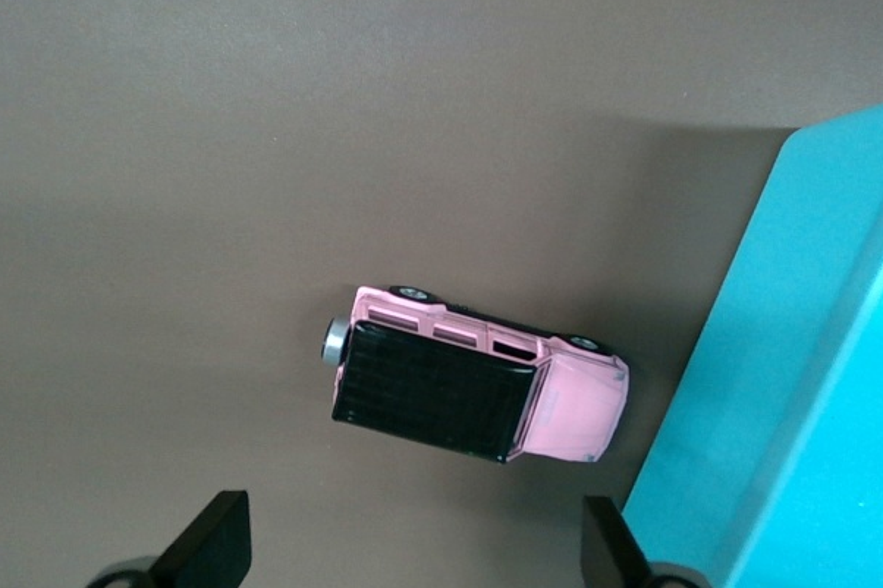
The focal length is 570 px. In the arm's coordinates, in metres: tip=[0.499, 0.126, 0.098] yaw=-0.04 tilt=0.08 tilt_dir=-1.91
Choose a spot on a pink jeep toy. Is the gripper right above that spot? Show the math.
Pink jeep toy: pixel (433, 371)
Spot straight below the gripper: (432, 422)
Gap right in the image ~ 0.000 m
Gap up in the image ~ 0.022 m
Image right, in the arm's axes = (cos(yaw), sin(yaw)) = (cos(-0.04), sin(-0.04)) = (0.999, -0.040)
Image up, in the arm's axes = (-sin(yaw), cos(yaw)) = (0.040, 0.999)
Move = gap right * image right + gap up * image up = 0.000 * (0.999, -0.040) + 0.022 * (0.040, 0.999) = (0.001, 0.022) m
Target = tip + move = (0.499, 0.126) + (0.001, 0.022) = (0.500, 0.148) m
Length of the move = sqrt(0.001**2 + 0.022**2) = 0.022 m
Lined up (within 0.02 m)? 0.022 >= 0.02, so no
